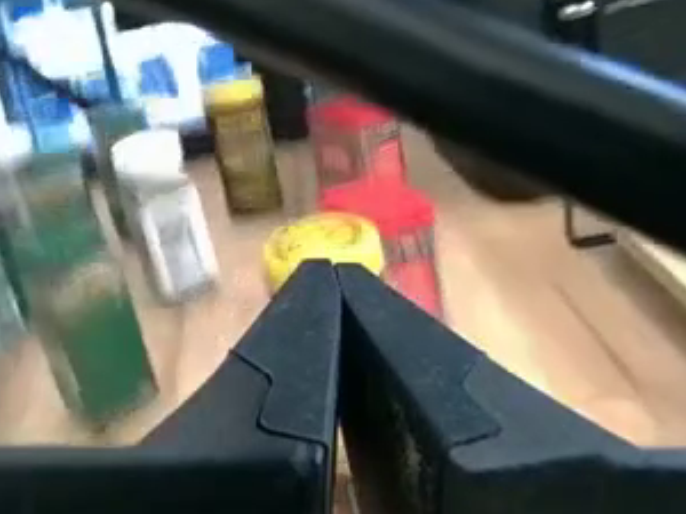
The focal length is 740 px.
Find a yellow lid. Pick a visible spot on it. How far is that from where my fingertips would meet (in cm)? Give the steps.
Where the fingertips would meet: pixel (333, 293), depth ≈ 10.9 cm
Yellow lid: pixel (334, 238), depth ≈ 30.2 cm
Forward = object depth - fingertip depth = 30.2 - 10.9 = 19.3 cm
Right of the fingertips ≈ 1.9 cm
Down from the fingertips ≈ 1.1 cm
Distance = √(forward² + right² + down²) = √(19.3² + 1.9² + 1.1²) = 19.4 cm
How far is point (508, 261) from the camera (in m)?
0.468
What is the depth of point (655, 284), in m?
0.417
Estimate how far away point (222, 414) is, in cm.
6.3
